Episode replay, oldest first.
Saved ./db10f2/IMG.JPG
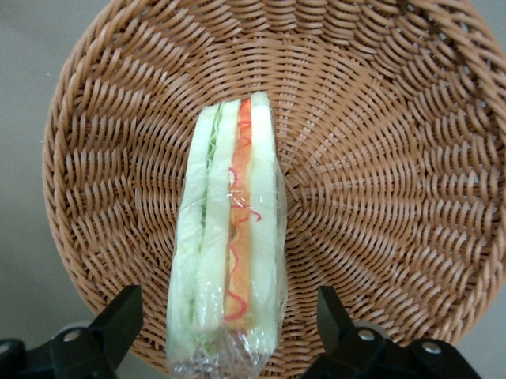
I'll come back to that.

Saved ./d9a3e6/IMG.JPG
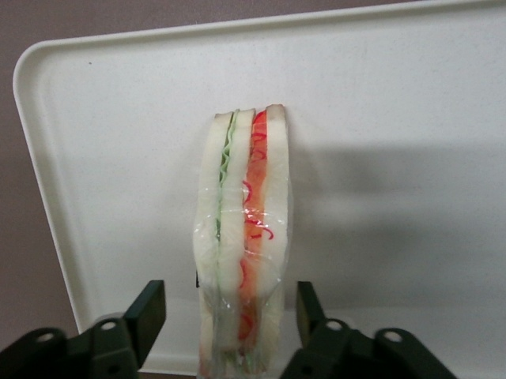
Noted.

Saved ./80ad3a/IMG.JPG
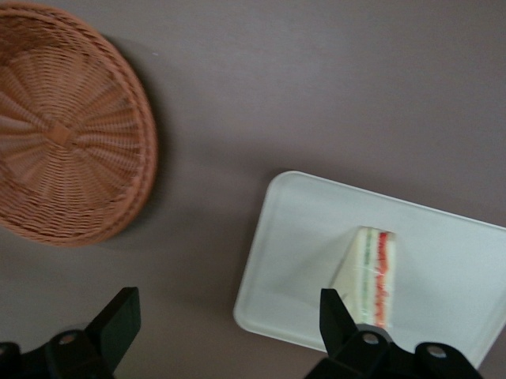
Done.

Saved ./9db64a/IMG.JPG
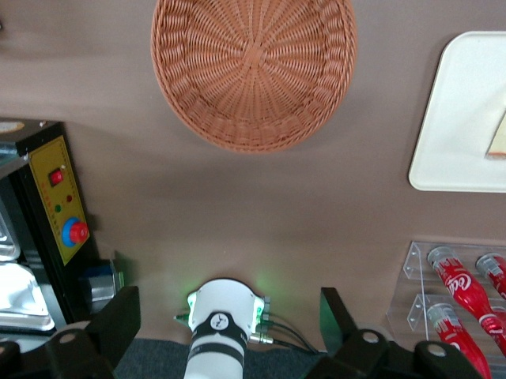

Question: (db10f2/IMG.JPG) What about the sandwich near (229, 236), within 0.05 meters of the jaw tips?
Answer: Yes.

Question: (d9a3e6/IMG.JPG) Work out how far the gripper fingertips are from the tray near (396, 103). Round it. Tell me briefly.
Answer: Looks like 0.15 meters.

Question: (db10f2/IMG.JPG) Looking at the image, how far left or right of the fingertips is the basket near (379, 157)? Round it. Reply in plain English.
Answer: 0.10 meters to the right to line up with the basket near (379, 157).

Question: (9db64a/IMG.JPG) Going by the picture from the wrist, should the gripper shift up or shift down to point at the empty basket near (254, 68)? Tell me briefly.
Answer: In the picture, up.

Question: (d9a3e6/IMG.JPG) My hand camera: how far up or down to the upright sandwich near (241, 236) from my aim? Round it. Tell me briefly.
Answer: Estimate: 0.03 meters up.

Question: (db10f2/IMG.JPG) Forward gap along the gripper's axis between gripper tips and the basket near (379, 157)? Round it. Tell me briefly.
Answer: Looks like 0.06 meters.

